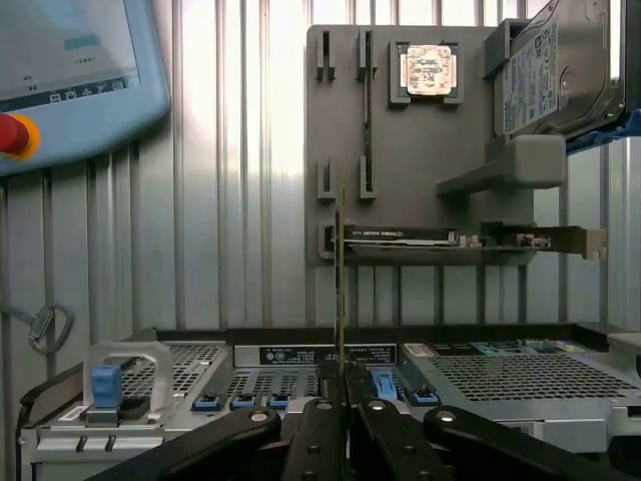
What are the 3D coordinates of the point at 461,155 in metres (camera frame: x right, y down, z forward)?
(0.128, -0.081, 0.355)

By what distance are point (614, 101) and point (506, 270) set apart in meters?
0.184

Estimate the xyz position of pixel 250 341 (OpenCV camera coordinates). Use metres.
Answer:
(-0.060, 0.083, 0.344)

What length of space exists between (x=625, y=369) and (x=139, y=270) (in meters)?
0.405

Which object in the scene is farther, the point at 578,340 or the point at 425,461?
the point at 578,340

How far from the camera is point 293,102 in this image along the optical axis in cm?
35.8

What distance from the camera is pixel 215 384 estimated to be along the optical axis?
275 millimetres

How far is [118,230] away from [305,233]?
17.0cm

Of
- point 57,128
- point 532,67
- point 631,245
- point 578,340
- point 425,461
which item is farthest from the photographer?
point 631,245

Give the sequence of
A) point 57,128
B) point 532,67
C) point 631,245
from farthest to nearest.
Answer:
point 631,245 > point 57,128 > point 532,67

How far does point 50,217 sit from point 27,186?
3.4cm

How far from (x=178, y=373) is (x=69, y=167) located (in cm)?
21.9

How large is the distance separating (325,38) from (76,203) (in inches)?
10.43

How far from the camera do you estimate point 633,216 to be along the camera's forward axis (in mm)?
370

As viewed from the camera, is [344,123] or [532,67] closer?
[532,67]

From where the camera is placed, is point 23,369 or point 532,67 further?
point 23,369

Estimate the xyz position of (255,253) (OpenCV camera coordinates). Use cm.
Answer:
(-5.8, 0.7, 35.9)

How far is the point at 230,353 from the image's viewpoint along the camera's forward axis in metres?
0.333

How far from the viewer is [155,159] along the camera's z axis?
0.355 m

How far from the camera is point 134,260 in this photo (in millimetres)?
356

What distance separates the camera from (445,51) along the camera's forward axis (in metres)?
0.340

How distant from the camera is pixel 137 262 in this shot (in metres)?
0.356

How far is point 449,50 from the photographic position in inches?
13.40
